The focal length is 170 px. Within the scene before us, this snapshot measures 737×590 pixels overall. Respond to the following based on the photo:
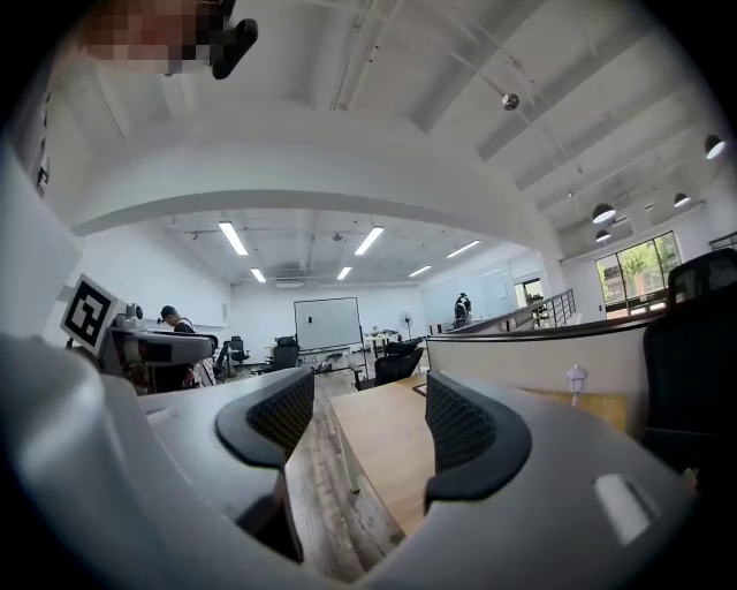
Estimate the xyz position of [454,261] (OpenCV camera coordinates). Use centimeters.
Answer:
(314.7, -101.7, 592.0)

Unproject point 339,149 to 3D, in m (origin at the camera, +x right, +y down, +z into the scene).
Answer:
(-0.267, -1.281, 1.328)

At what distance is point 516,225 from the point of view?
256.0 cm

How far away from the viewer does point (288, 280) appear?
5372mm

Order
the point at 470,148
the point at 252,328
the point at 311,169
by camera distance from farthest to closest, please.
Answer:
1. the point at 252,328
2. the point at 470,148
3. the point at 311,169

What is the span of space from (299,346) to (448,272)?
5508mm

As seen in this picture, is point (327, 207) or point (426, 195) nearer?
point (327, 207)

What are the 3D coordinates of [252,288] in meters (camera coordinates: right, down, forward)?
(-3.748, -0.003, 5.027)

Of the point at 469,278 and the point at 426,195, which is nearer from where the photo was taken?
the point at 426,195

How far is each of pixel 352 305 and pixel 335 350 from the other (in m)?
0.956

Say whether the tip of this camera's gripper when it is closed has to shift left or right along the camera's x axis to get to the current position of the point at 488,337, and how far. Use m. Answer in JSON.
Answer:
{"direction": "right", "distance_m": 0.716}

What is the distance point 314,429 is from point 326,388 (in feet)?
4.589

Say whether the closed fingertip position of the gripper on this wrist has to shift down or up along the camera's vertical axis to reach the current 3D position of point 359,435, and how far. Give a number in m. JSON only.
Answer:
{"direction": "down", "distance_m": 0.529}

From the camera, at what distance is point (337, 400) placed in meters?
0.924

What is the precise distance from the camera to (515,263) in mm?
4360

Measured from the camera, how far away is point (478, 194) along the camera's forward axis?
2132 millimetres

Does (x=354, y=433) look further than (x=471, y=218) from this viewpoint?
No

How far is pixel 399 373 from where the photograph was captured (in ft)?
4.932

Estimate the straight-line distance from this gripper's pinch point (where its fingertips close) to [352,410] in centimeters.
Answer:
88.8

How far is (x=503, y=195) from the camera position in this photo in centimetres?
266.5

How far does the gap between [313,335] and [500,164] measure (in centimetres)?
508.0

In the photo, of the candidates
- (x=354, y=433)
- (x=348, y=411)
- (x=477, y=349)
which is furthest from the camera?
(x=477, y=349)

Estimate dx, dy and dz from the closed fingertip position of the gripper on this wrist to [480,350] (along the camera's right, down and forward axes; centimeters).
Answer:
(67.5, 31.6, 78.5)

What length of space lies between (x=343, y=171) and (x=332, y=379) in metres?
3.903

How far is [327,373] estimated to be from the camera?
13.622ft

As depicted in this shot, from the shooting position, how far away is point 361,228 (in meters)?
4.385

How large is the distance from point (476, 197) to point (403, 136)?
50.88 inches
